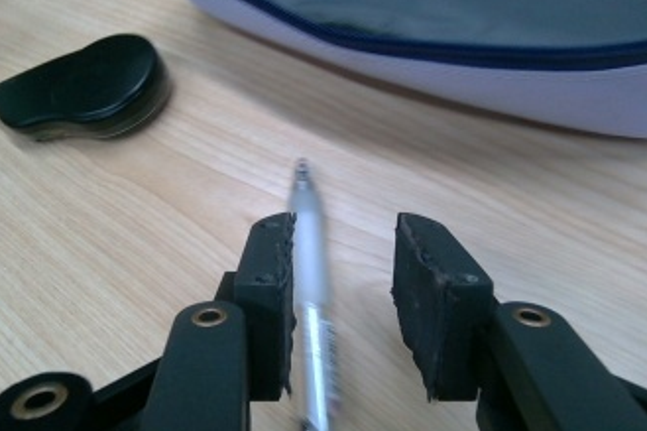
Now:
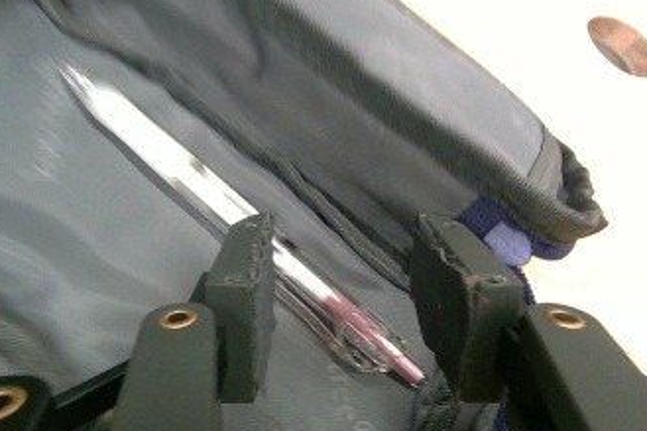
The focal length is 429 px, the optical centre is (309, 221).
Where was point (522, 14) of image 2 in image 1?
out of view
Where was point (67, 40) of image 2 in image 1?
out of view
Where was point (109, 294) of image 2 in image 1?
[425, 26]
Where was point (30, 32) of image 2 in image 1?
out of view
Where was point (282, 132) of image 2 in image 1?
out of view
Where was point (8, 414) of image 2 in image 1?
on the gripper
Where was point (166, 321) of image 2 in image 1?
on the gripper
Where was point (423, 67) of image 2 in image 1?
out of view
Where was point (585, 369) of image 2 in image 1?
on the gripper
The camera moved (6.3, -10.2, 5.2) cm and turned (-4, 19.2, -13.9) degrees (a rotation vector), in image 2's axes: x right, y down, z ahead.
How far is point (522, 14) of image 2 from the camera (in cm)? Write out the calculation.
In image 1: out of view, so can't triangulate
Estimated depth ≈ 23.6 cm
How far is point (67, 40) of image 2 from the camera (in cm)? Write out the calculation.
In image 1: out of view, so can't triangulate
Estimated depth ≈ 14.8 cm
